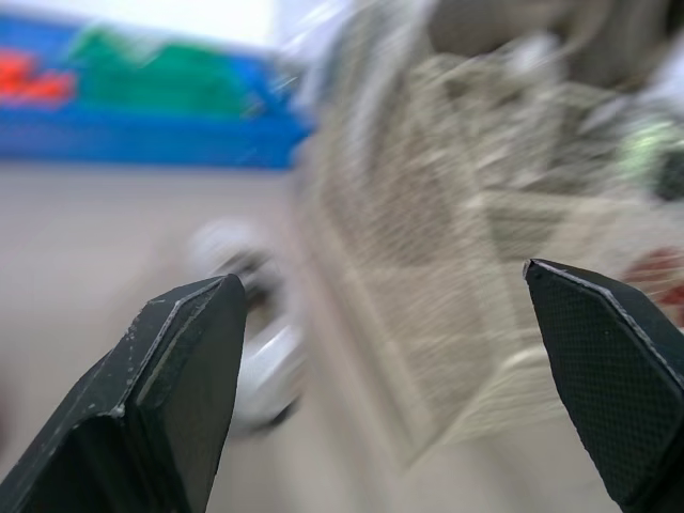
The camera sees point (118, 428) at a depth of 55 millimeters.
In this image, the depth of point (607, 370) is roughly 70 millimeters.
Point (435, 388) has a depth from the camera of 259 millimeters.
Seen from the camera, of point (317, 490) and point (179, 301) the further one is point (317, 490).
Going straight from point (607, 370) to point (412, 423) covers 186 millimeters.
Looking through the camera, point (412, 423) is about 239 millimeters away.
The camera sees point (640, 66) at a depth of 264 millimeters.
